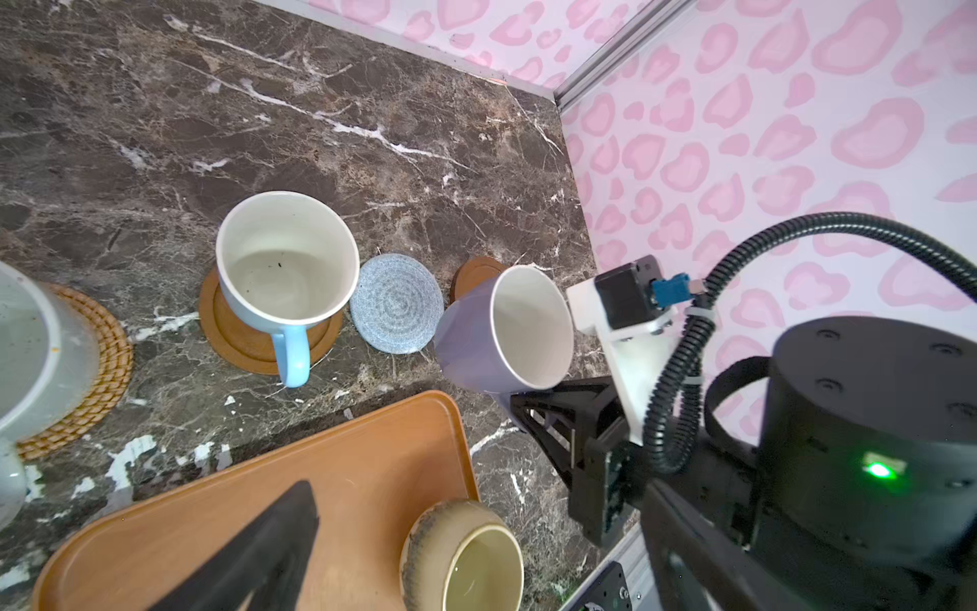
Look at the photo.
hey which is nearer the gripper tips, the light-blue mug at <288, 265> or the lavender mug at <470, 344>?
Answer:
The lavender mug.
